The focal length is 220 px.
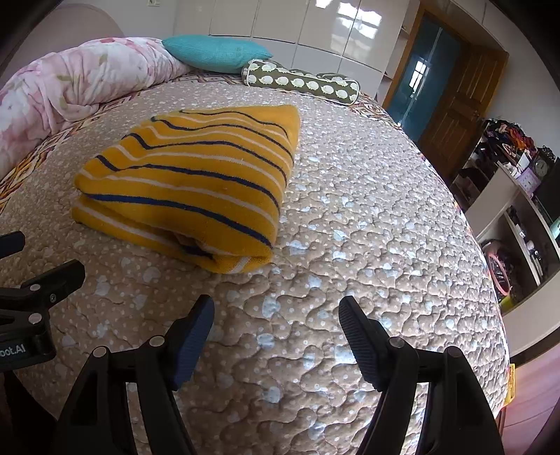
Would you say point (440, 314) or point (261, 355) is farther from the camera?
point (440, 314)

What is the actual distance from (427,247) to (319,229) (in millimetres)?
164

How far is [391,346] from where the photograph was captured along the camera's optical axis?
67 mm

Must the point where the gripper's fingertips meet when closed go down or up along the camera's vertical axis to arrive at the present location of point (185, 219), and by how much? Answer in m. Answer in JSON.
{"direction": "up", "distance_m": 0.050}

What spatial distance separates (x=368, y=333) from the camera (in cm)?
7.8

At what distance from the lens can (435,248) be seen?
243 millimetres

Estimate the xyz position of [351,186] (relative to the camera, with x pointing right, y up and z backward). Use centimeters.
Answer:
(10.4, 7.6, -28.4)

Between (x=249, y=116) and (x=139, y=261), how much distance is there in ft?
0.691

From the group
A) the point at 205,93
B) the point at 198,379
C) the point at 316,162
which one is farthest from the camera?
the point at 205,93

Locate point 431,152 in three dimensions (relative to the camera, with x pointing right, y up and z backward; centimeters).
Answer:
(215.6, 122.7, -225.6)

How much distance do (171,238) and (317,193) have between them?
0.174m

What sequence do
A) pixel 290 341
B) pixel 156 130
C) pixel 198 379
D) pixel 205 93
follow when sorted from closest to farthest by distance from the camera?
pixel 198 379
pixel 290 341
pixel 156 130
pixel 205 93

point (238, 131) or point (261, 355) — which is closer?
point (261, 355)

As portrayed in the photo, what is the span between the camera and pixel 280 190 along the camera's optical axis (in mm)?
188

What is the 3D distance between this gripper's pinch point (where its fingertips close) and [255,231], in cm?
4.7

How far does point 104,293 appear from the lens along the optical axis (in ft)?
0.420

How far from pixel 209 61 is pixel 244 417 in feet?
3.146

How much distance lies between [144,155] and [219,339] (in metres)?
0.190

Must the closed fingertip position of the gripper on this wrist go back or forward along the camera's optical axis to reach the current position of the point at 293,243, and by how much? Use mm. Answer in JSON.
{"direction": "forward", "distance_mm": 70}

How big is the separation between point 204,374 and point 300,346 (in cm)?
7.0

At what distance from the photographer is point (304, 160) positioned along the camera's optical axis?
0.299 metres

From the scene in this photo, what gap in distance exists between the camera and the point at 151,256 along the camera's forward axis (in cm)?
16.1

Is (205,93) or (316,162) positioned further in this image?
(205,93)

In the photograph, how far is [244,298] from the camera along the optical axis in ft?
0.512

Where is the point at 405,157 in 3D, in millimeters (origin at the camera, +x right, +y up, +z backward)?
(321, 207, -439)

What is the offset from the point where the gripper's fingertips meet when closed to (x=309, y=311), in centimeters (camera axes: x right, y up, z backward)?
(2.4, -1.9, -3.1)

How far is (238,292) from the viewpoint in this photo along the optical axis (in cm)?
15.8
